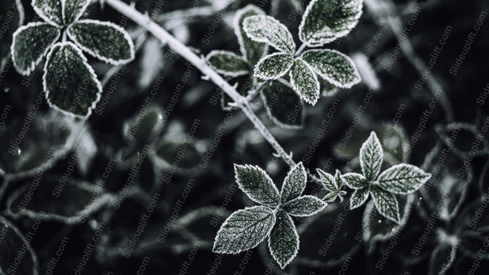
the frosted leaf near x=65, y=197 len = 65 millimeters
the frosted leaf near x=65, y=197 depth value = 365 millimeters
